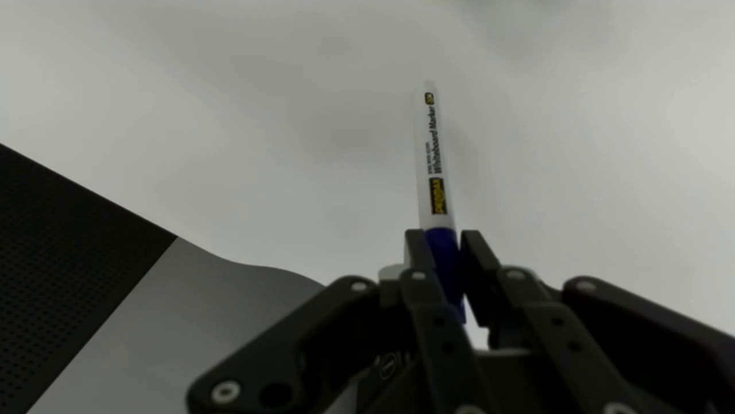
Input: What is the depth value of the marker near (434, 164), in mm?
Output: That's 185 mm.
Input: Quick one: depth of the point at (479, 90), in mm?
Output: I'd estimate 283 mm.
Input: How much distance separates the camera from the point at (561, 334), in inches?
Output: 3.7 in.
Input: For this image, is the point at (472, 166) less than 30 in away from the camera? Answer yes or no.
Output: Yes.
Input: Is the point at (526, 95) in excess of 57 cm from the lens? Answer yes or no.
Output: No.
